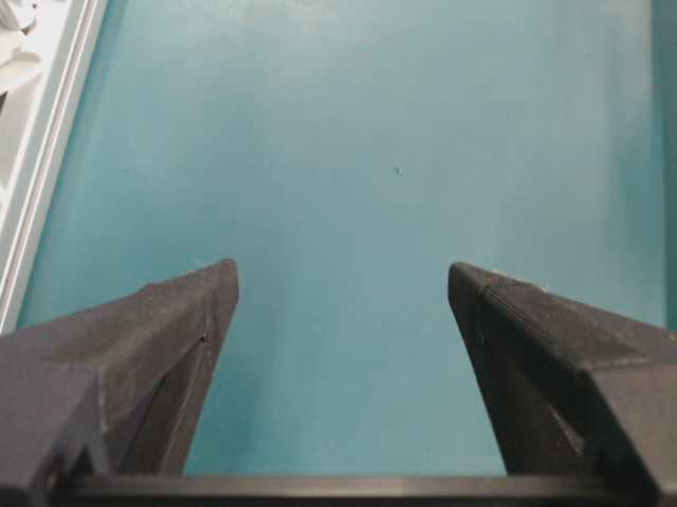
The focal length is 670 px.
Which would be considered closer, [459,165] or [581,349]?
[581,349]

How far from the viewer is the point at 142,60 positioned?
0.255 meters

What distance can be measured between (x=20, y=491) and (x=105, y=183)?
0.167 m

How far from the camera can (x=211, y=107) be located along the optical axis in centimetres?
25.1

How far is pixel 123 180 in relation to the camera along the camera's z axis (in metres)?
0.241

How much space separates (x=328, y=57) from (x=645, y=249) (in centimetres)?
13.8

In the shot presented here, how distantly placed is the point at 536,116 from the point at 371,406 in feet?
0.416

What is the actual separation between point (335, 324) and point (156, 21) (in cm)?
13.7

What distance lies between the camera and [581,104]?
10.24 inches

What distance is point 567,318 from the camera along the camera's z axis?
4.44 inches

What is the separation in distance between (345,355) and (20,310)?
4.29 inches

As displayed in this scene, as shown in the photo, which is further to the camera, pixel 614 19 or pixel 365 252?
pixel 614 19

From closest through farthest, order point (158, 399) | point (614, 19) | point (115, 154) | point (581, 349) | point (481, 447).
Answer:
point (581, 349)
point (158, 399)
point (481, 447)
point (115, 154)
point (614, 19)

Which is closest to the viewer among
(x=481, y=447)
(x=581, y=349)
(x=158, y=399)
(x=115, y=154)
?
(x=581, y=349)

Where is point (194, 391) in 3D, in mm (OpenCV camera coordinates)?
(-30, 33, 154)

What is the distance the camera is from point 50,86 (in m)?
0.217

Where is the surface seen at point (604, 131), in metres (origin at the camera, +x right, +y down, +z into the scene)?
(0.106, -0.045, 0.257)

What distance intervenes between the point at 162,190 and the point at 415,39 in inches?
4.51

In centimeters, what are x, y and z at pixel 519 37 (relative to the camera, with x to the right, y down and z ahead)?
(7.7, -8.5, 26.8)

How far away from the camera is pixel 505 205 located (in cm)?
24.6

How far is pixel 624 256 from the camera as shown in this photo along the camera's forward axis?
24.2 centimetres

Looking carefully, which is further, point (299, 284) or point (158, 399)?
point (299, 284)

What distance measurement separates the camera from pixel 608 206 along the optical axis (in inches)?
9.76
